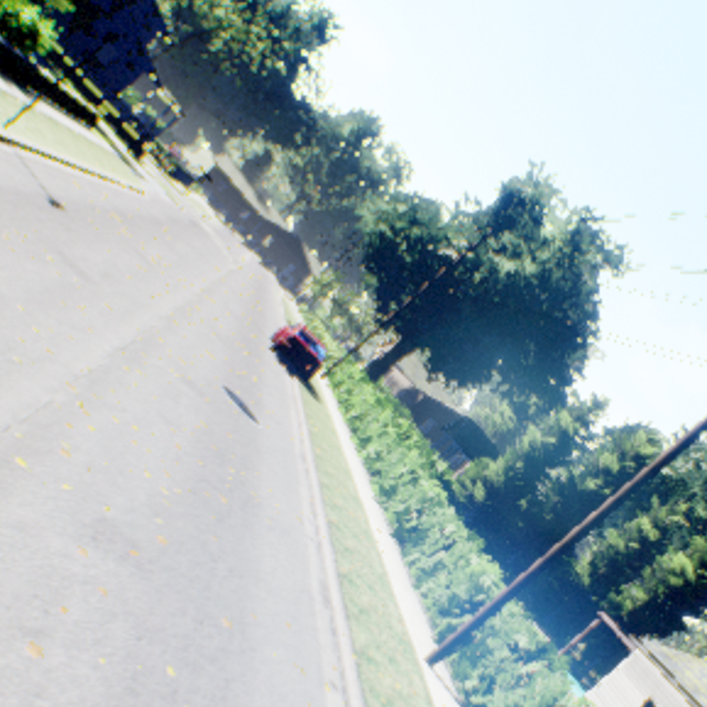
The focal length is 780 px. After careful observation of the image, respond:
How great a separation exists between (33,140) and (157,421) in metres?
12.4

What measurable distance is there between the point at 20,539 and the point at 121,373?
5952 millimetres

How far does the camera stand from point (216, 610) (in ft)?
25.5

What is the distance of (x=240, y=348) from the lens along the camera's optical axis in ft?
82.8

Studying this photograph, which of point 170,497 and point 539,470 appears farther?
point 539,470

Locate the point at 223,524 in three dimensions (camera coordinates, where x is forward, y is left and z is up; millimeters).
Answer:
(10120, 1577, -2208)

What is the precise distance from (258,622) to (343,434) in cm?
2236

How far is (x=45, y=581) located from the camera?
582 centimetres

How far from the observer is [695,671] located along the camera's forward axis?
21.5 metres

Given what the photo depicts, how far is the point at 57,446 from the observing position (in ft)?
26.1

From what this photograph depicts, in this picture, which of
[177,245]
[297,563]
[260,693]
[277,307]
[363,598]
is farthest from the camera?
[277,307]

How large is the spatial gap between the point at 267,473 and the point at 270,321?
3059 centimetres

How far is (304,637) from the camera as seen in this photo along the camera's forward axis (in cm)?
917

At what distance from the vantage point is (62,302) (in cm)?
1231

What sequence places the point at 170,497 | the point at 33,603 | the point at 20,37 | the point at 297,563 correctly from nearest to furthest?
1. the point at 33,603
2. the point at 170,497
3. the point at 297,563
4. the point at 20,37

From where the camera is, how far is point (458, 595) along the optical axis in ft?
50.6

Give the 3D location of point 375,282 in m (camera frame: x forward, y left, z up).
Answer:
(76.13, -2.59, 5.99)

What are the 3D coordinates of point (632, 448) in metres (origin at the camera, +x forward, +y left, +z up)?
(48.37, -18.09, -6.10)

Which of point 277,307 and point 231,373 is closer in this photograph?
point 231,373

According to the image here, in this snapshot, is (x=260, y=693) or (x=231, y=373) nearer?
(x=260, y=693)

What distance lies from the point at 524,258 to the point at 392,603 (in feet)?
151

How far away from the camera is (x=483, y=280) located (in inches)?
2280

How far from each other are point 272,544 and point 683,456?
63.2 m
